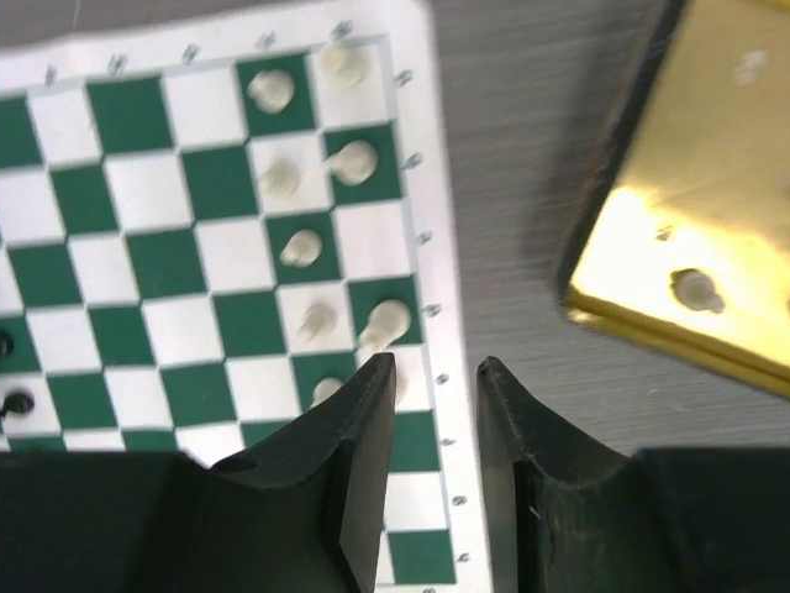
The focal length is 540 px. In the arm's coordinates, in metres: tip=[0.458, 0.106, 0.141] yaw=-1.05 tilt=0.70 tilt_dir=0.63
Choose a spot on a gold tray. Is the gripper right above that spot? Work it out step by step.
Gold tray: at (789, 92)
Going straight down, the gripper lands at: (458, 294)
Offset right in the image ≈ 0.146 m
Offset up in the image ≈ 0.093 m
Image right, in the arm's axes = (cos(yaw), sin(yaw)) = (cos(-1.05), sin(-1.05)) = (0.498, -0.867)
Image up, in the arm's axes = (-sin(yaw), cos(yaw)) = (0.867, 0.498)
Move = offset right * image right + offset up * image up = 0.146 * (0.498, -0.867) + 0.093 * (0.867, 0.498) = (0.153, -0.080) m
New position = tip + move = (0.458, 0.106) + (0.153, -0.080) = (0.611, 0.026) m
Distance to move = sqrt(0.153^2 + (-0.080)^2) = 0.173 m
Lined up (within 0.02 m)? 0.173 >= 0.02, so no
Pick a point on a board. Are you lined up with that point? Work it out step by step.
Board: at (109, 138)
Going straight down, the gripper lands at: (458, 294)
Offset right in the image ≈ -0.175 m
Offset up in the image ≈ 0.079 m
Image right, in the arm's axes = (cos(yaw), sin(yaw)) = (cos(-1.05), sin(-1.05)) = (0.498, -0.867)
Image up, in the arm's axes = (-sin(yaw), cos(yaw)) = (0.867, 0.498)
Move = offset right * image right + offset up * image up = -0.175 * (0.498, -0.867) + 0.079 * (0.867, 0.498) = (-0.019, 0.191) m
New position = tip + move = (0.458, 0.106) + (-0.019, 0.191) = (0.439, 0.297) m
Distance to move = sqrt((-0.019)^2 + 0.191^2) = 0.192 m
Lined up (within 0.02 m)? 0.192 >= 0.02, so no
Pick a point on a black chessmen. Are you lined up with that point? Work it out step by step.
Black chessmen: at (19, 404)
Going straight down, the gripper lands at: (458, 294)
Offset right in the image ≈ -0.252 m
Offset up in the image ≈ -0.066 m
Image right, in the arm's axes = (cos(yaw), sin(yaw)) = (cos(-1.05), sin(-1.05)) = (0.498, -0.867)
Image up, in the arm's axes = (-sin(yaw), cos(yaw)) = (0.867, 0.498)
Move = offset right * image right + offset up * image up = -0.252 * (0.498, -0.867) + (-0.066) * (0.867, 0.498) = (-0.183, 0.186) m
New position = tip + move = (0.458, 0.106) + (-0.183, 0.186) = (0.275, 0.292) m
Distance to move = sqrt((-0.183)^2 + 0.186^2) = 0.261 m
Lined up (within 0.02 m)? 0.261 >= 0.02, so no
